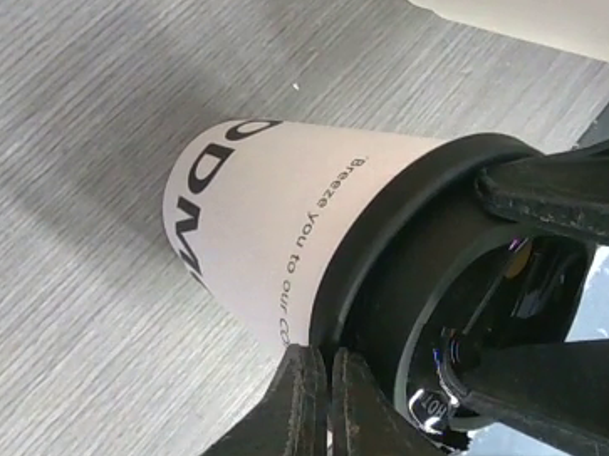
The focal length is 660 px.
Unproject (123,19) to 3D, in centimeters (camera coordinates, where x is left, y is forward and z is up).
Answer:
(5.4, 20.7, 6.3)

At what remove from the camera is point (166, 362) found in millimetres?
257

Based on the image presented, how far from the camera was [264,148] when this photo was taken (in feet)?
0.63

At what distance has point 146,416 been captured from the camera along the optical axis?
0.26 meters

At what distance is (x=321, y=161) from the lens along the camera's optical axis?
16.7cm

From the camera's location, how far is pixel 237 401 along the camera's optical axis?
289 mm

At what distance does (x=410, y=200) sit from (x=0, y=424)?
0.16m

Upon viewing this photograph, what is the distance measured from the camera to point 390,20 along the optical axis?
0.28 m

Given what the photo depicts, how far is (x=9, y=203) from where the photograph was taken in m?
0.20

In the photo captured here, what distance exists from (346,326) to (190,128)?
117 millimetres

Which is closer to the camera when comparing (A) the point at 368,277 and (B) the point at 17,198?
(A) the point at 368,277

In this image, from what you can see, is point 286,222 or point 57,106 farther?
point 57,106

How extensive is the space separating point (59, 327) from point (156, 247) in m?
0.04

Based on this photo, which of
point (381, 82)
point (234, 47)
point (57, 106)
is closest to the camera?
point (57, 106)

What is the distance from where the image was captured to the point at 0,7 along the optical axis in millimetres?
184

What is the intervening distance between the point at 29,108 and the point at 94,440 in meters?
0.12

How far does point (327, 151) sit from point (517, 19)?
10.4 cm

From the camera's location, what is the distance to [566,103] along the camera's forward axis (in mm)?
392

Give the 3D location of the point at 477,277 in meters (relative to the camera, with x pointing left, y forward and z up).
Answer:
(-0.040, 0.149, -0.011)

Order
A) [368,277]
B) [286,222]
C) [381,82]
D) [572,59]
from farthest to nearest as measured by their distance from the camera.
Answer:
[572,59] → [381,82] → [286,222] → [368,277]

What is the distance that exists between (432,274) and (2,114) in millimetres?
132

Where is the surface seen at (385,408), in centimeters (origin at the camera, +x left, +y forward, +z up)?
(-1.3, 10.2, -2.9)

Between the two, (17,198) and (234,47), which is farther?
(234,47)
